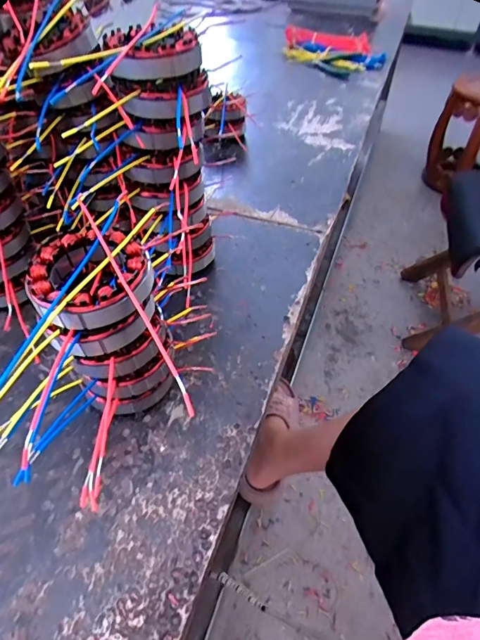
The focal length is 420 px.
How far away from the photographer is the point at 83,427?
0.39 meters

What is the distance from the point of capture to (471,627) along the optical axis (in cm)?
23.5

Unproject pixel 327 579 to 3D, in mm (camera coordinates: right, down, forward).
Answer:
(164, 486, 788)

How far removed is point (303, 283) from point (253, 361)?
0.463 ft

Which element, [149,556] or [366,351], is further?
[366,351]

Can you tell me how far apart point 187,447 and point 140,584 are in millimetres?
109

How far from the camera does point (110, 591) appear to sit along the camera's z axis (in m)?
0.30

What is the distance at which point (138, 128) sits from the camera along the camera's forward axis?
0.40 meters

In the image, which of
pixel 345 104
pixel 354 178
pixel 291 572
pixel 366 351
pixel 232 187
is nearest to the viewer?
pixel 232 187

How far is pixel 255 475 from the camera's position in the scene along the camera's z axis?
2.308ft

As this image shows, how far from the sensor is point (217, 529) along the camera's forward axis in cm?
33.1

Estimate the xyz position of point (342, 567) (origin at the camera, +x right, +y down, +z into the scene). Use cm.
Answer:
(19.5, 47.3, 80.3)

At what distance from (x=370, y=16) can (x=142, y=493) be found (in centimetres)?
188.9

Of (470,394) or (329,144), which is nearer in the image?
(470,394)

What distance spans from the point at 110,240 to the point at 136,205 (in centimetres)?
14.9

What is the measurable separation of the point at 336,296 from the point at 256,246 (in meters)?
0.73

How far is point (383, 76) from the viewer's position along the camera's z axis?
43.92 inches

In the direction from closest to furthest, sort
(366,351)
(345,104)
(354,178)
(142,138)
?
(142,138), (345,104), (366,351), (354,178)

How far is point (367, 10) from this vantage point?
5.182ft

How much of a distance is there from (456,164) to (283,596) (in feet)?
5.61

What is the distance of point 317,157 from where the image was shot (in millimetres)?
774

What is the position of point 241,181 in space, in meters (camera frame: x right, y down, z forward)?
(0.002, -0.238, 0.724)

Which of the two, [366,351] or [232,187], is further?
[366,351]
